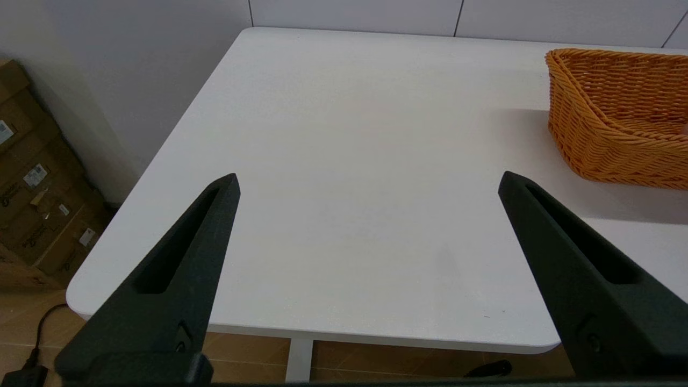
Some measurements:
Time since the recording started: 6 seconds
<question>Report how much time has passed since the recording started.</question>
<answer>6 seconds have passed since the recording started.</answer>
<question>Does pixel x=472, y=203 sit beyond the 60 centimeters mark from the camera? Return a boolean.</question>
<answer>false</answer>
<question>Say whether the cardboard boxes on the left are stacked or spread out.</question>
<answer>Stacked</answer>
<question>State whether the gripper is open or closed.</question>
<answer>The gripper is open.</answer>
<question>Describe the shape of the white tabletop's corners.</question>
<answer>Rounded</answer>
